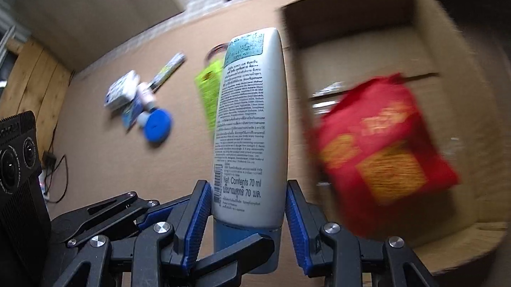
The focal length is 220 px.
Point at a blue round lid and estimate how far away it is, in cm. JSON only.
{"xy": [158, 125], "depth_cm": 30.0}
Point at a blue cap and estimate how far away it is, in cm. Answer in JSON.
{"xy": [226, 235], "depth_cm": 10.8}
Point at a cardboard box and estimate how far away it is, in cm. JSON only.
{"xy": [351, 35], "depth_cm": 22.3}
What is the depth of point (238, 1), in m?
0.344
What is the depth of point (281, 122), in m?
0.111
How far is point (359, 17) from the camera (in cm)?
20.6
